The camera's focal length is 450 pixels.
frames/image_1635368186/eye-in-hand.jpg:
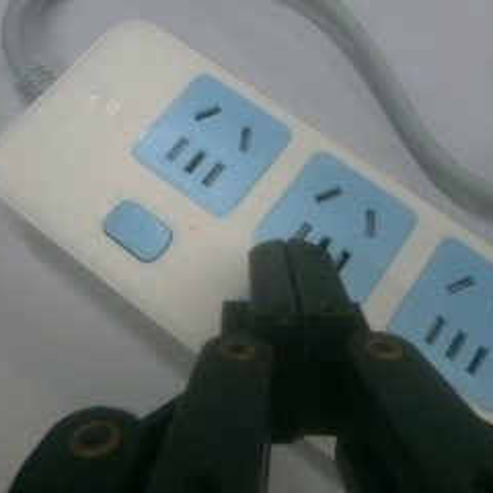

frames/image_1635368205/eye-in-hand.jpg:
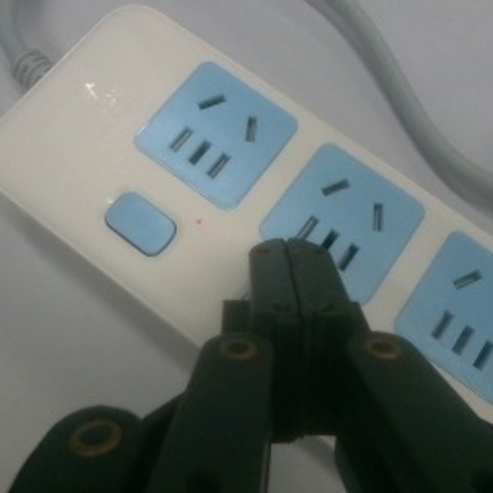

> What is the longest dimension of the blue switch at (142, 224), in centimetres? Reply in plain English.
The longest side of the blue switch at (142, 224) is approximately 1.8 cm.
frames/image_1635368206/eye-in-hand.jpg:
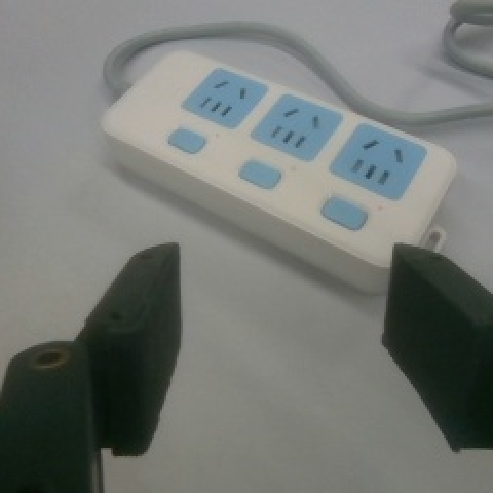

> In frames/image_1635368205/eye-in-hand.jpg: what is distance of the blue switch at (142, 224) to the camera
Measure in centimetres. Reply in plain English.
From the lens, the blue switch at (142, 224) is about 11.7 cm away.
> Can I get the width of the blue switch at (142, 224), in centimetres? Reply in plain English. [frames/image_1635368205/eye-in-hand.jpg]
From the image, the width of the blue switch at (142, 224) is estimated at 1.1 cm.
